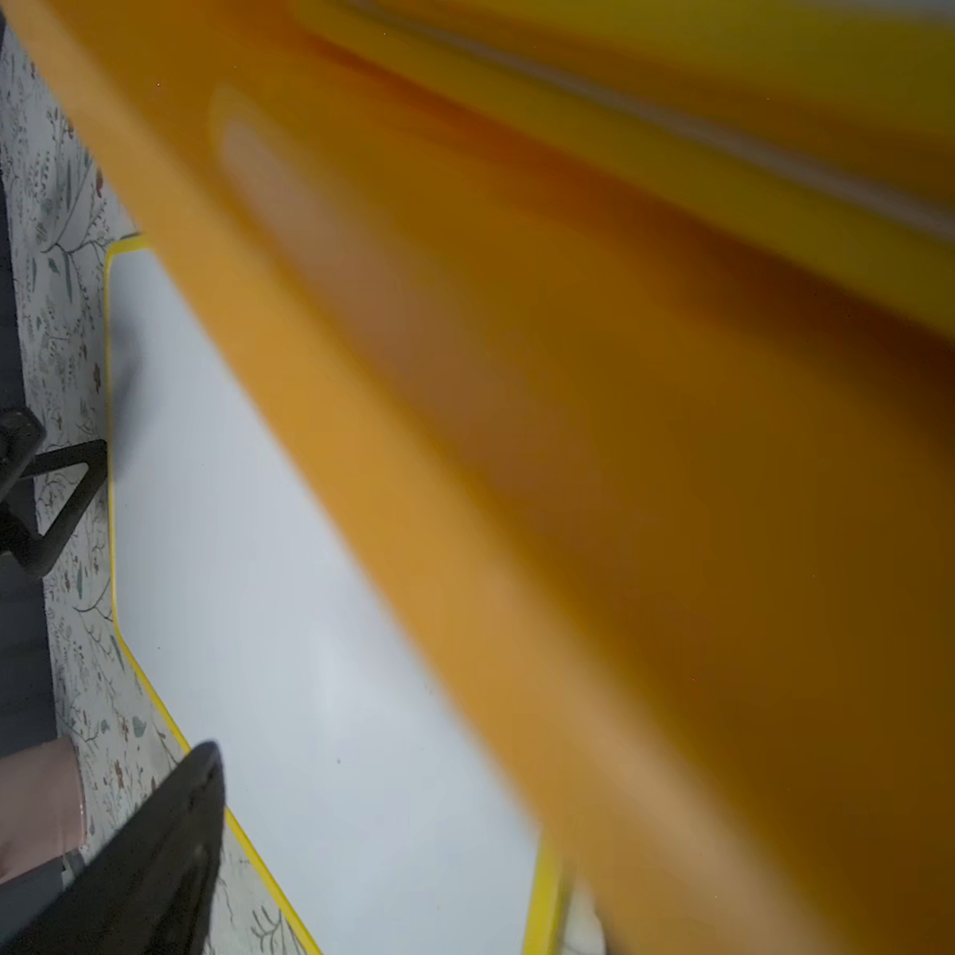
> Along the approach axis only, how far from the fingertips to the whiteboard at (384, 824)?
About 2.6 cm along the axis.
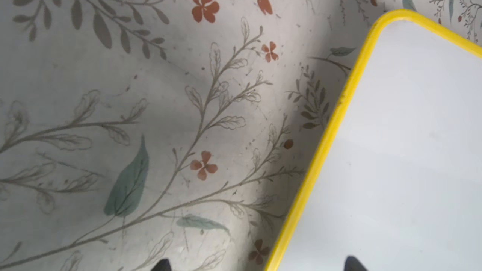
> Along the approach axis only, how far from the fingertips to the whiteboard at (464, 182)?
About 6.5 cm along the axis.
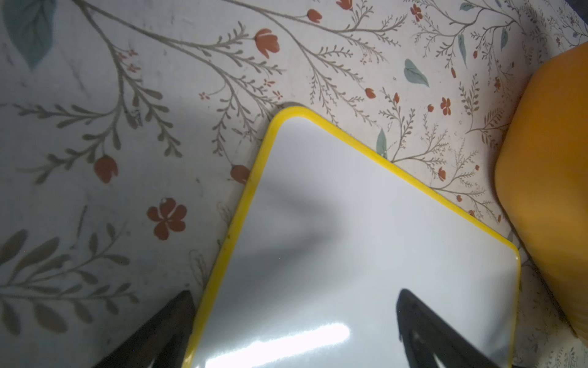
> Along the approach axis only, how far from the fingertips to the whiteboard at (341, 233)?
About 4.3 cm along the axis.
